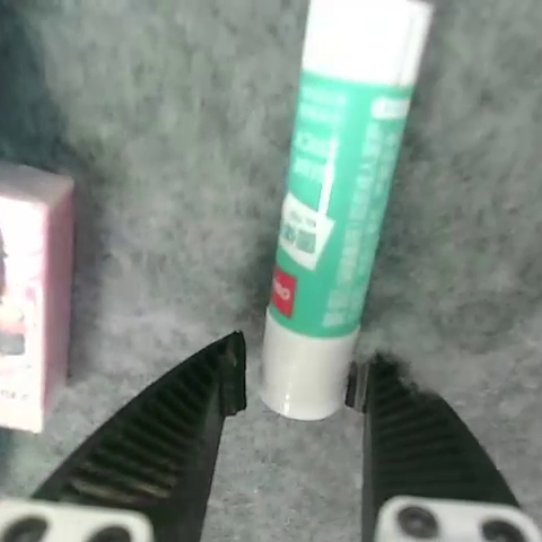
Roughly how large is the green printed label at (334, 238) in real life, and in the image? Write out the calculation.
Real span ≈ 5.0 cm
Edges: (320, 337), (356, 83)
Span in the image = √((356 − 320)² + (337 − 83)²) = 257 px
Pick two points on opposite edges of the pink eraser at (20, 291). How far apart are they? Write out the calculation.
Real span ≈ 6.1 cm
Edges: (20, 165), (20, 429)
Span in the image = 429 − 165 = 264 px
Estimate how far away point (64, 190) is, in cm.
10.3
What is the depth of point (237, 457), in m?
0.14
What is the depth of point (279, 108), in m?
0.10
